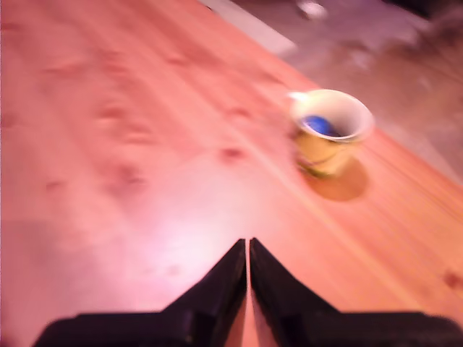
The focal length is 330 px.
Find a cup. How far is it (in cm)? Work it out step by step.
Location: (323, 155)
Endpoints: (329, 90), (337, 175)
Apparent size = sqrt((337 - 329)^2 + (175 - 90)^2) = 85 px
Actual size ≈ 10.4 cm
Distance from the camera = focal length * actual size / apparent size = 330 * 10.4 / 85 = 40.4 cm
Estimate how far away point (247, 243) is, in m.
0.36
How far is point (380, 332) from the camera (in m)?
0.05
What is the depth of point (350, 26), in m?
2.00
